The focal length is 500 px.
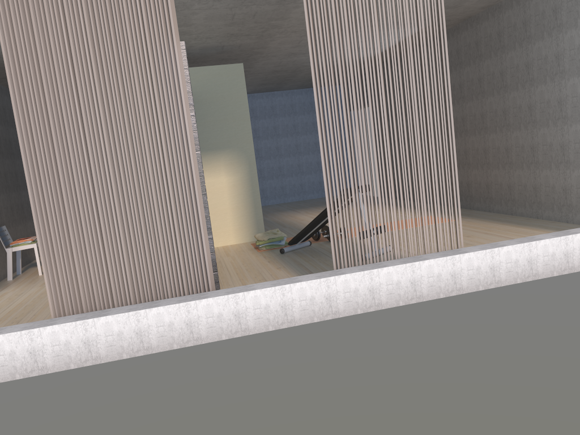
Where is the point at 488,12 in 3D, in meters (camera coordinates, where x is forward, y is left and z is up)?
(6.66, -2.63, 2.72)

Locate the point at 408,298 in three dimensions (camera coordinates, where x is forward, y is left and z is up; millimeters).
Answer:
(3769, -886, -610)

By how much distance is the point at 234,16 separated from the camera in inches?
221

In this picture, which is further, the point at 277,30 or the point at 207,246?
the point at 277,30

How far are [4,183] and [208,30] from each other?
3778mm

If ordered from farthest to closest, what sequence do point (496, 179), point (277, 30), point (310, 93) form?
point (310, 93) → point (496, 179) → point (277, 30)

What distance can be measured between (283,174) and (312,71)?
8982 millimetres

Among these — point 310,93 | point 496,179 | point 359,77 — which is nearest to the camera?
point 359,77

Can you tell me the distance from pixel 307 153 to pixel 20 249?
760 cm

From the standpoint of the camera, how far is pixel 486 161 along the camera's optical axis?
7.19 metres

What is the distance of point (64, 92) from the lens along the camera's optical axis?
10.9ft

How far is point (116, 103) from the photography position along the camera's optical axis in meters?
3.41

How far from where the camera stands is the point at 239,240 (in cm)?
724

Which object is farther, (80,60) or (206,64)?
(206,64)

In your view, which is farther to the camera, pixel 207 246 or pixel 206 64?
pixel 206 64

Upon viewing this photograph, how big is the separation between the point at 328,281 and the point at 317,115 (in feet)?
3.98

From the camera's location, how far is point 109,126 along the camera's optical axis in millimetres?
3405

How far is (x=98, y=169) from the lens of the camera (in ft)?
11.2

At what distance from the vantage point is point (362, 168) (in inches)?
150

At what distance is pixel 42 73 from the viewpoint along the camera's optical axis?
3.29 metres

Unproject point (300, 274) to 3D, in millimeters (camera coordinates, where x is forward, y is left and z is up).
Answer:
(4901, -102, -561)

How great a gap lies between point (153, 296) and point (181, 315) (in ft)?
0.99

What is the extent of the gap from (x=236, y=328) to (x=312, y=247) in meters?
2.83
